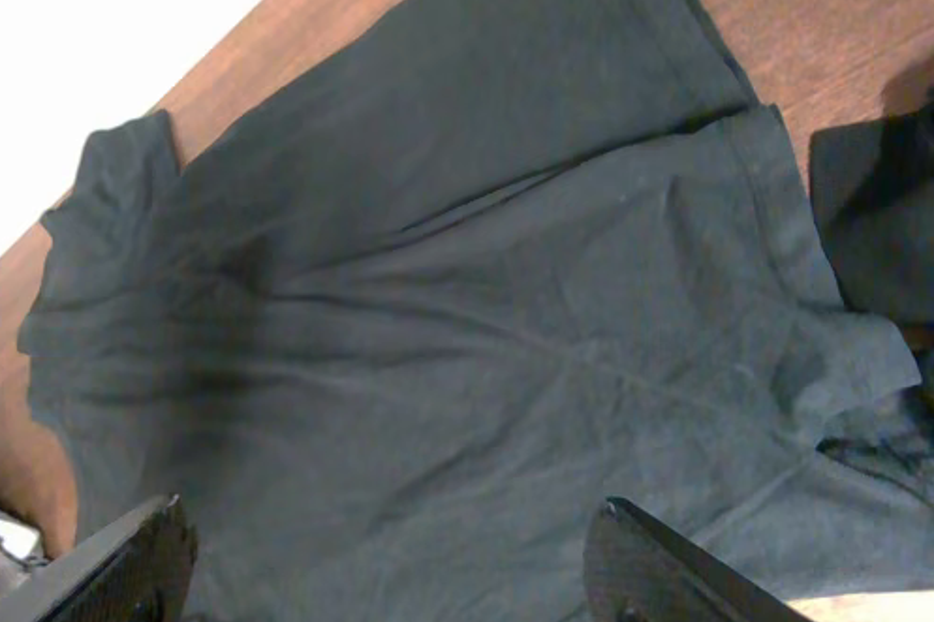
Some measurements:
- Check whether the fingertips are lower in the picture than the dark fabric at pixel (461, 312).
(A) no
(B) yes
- B
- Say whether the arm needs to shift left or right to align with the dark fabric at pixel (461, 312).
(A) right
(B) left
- A
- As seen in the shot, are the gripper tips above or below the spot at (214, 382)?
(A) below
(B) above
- A
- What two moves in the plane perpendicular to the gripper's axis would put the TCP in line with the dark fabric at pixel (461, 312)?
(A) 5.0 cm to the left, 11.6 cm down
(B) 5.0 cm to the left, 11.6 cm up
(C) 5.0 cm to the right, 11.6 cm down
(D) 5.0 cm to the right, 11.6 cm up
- C
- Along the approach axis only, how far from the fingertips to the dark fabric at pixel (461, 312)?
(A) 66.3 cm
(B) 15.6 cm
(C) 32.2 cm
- C
